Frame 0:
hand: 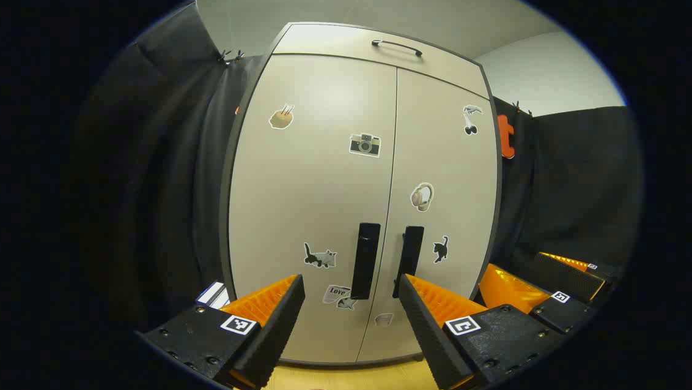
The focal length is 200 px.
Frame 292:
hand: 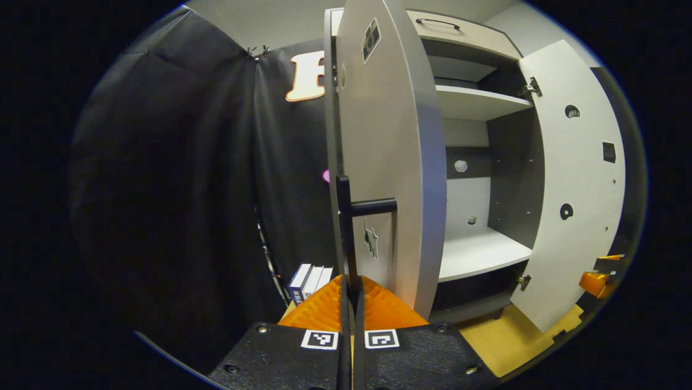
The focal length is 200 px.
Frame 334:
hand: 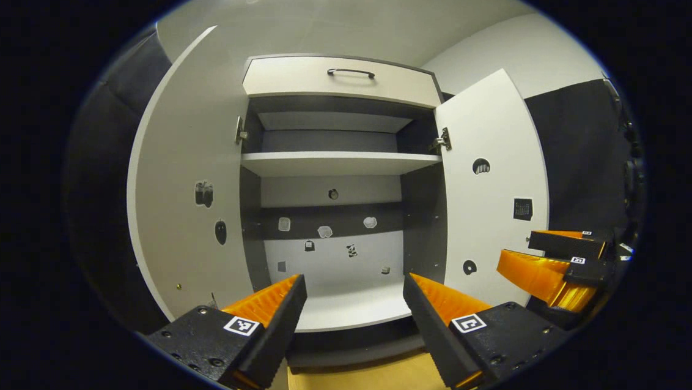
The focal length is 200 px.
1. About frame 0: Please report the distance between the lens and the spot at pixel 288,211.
The range from the camera to the spot at pixel 288,211 is 28.6cm.
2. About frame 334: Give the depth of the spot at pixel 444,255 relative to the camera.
From the look of it, the spot at pixel 444,255 is 44.5cm from the camera.
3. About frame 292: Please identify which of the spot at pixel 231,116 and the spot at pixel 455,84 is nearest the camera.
For the spot at pixel 231,116 versus the spot at pixel 455,84, closer to the camera is the spot at pixel 455,84.
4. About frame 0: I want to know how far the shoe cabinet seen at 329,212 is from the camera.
From where the picture was taken, the shoe cabinet seen at 329,212 is about 29.2cm away.
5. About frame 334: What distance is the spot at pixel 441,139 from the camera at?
Seen from the camera, the spot at pixel 441,139 lies at a depth of 42.1cm.
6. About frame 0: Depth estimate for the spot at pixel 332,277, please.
The distance from the camera to the spot at pixel 332,277 comes out to 29.6cm.
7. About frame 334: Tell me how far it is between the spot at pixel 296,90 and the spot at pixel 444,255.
The vector from the spot at pixel 296,90 to the spot at pixel 444,255 has a length of 57.4cm.
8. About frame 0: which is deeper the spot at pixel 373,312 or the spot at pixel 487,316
Of the spot at pixel 373,312 and the spot at pixel 487,316, the one farther from the camera is the spot at pixel 373,312.
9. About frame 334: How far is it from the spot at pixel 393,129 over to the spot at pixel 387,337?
The real-world distance between the spot at pixel 393,129 and the spot at pixel 387,337 is approximately 81.3cm.
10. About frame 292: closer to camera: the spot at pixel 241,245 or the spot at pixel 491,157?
When the spot at pixel 241,245 and the spot at pixel 491,157 are compared by distance to the camera, the closer is the spot at pixel 491,157.
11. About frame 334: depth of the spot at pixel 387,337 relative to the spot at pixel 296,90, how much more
The camera's distance to the spot at pixel 387,337 is greater than its distance to the spot at pixel 296,90 by 10.8cm.
